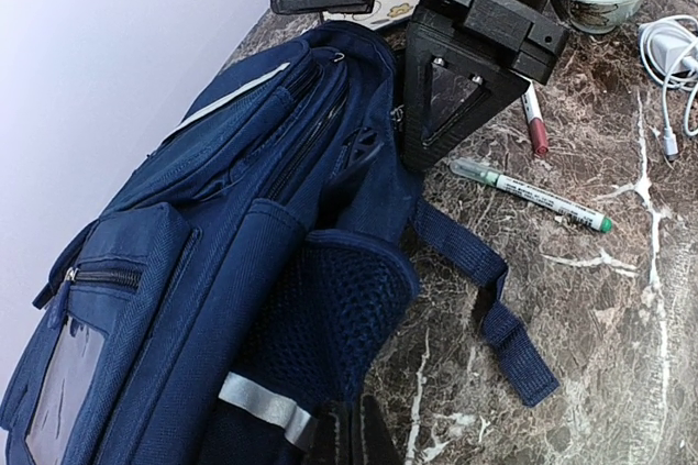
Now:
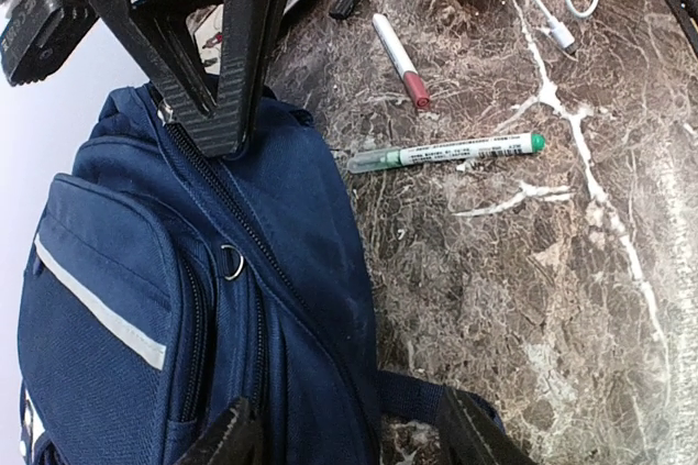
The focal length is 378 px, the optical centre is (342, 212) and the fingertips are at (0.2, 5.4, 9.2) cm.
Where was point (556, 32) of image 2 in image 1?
[668, 140]
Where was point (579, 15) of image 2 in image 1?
[687, 133]
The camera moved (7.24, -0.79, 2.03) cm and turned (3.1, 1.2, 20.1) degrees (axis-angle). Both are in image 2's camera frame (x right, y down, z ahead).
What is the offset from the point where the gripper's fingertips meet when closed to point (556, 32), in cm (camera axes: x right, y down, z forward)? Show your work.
In image 1: (668, 140)
Lens distortion: too large to triangulate
Depth by eye ≈ 19.7 cm
Right of the camera ≈ 13.8 cm
Down from the camera ≈ -11.6 cm
Offset = (right, down, depth) − fingertips = (13.8, -11.6, 19.7) − (0.2, 5.4, 9.2) = (13.6, -17.0, 10.5) cm
Is that point where the fingertips would close? no
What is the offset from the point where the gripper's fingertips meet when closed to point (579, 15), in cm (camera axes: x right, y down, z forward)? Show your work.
In image 1: (687, 133)
Lens distortion: too large to triangulate
Depth by eye ≈ 19.2 cm
Right of the camera ≈ 15.7 cm
Down from the camera ≈ -13.0 cm
Offset = (right, down, depth) − fingertips = (15.7, -13.0, 19.2) − (0.2, 5.4, 9.2) = (15.5, -18.4, 10.0) cm
Is that point where the fingertips would close? no
